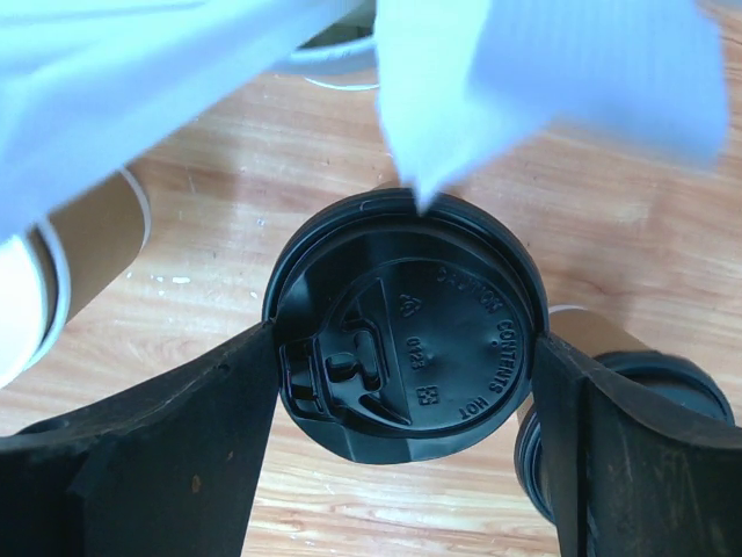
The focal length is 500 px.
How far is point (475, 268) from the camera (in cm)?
13.4
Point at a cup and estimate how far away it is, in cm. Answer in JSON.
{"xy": [8, 308], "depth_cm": 15.3}
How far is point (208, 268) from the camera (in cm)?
26.1
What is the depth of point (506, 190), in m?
0.258
